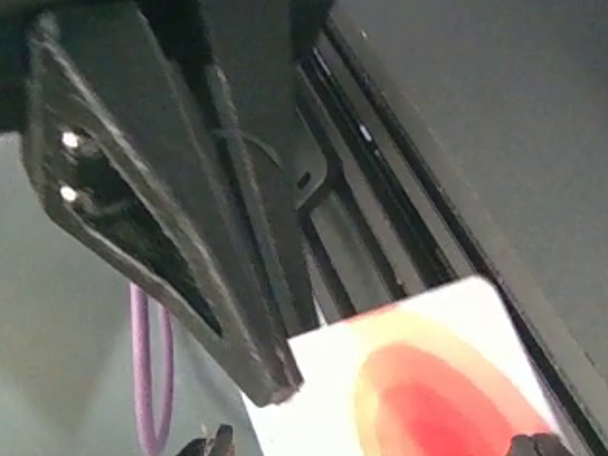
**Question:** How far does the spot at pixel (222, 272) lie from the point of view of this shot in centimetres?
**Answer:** The spot at pixel (222, 272) sits about 13.8 cm away.

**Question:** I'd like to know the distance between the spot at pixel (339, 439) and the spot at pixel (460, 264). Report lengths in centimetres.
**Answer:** Just about 21.4 cm.

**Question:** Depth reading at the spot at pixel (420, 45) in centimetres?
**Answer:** I'd say 37.5 cm.

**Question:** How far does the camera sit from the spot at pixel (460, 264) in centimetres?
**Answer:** The depth is 33.3 cm.

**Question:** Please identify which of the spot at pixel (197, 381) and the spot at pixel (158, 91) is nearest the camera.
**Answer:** The spot at pixel (158, 91), I think.

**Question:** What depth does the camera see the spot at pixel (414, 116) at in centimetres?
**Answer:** Somewhere near 36.9 cm.

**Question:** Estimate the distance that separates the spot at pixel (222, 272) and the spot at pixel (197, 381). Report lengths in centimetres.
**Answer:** Looks like 32.0 cm.

